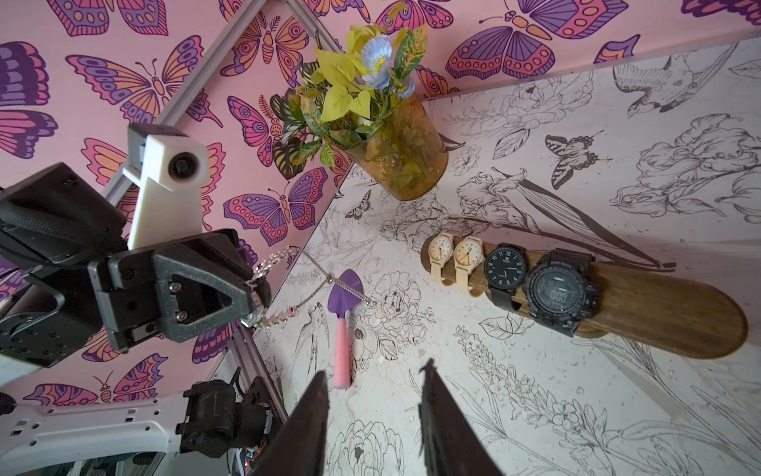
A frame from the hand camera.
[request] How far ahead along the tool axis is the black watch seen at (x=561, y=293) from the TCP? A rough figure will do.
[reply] 12 cm
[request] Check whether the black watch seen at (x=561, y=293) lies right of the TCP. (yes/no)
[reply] yes
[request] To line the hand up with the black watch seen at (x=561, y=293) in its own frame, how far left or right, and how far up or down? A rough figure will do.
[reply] right by 15 cm, down by 5 cm
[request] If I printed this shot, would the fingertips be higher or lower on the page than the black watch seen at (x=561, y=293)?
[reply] lower
